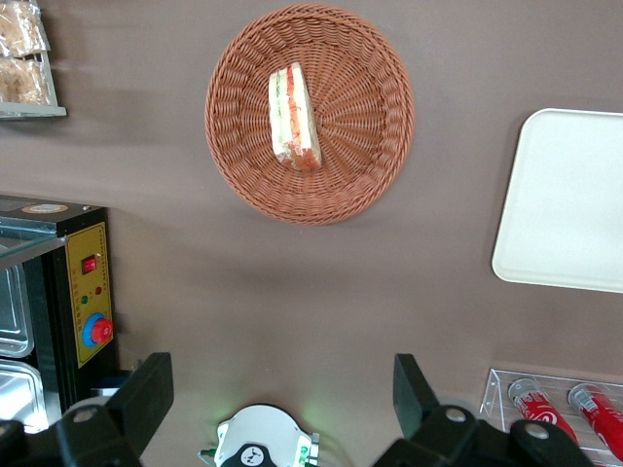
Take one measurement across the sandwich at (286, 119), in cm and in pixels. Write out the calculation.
True size ≈ 5.8 cm
Edge pixels: (270, 123), (313, 114)
Apparent size = √((313 - 270)² + (123 - 114)²) = 44 px
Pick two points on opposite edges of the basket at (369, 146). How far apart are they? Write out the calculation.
True size ≈ 29.3 cm
Edge pixels: (204, 114), (414, 114)
Apparent size = 414 - 204 = 210 px
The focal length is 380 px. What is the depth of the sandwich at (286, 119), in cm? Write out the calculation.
Depth = focal length · true size / apparent size = 380 · 5.8 / 44 = 50.1 cm
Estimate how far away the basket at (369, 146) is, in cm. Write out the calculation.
Depth = focal length · true size / apparent size = 380 · 29.3 / 210 = 53.0 cm
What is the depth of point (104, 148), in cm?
62.0
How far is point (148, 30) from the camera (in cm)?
56.2
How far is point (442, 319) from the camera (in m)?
0.645
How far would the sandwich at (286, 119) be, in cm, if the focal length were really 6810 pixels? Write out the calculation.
Depth = focal length · true size / apparent size = 6810 · 5.8 / 44 = 897.7 cm
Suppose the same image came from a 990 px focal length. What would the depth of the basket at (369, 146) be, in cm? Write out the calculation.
Depth = focal length · true size / apparent size = 990 · 29.3 / 210 = 138.1 cm
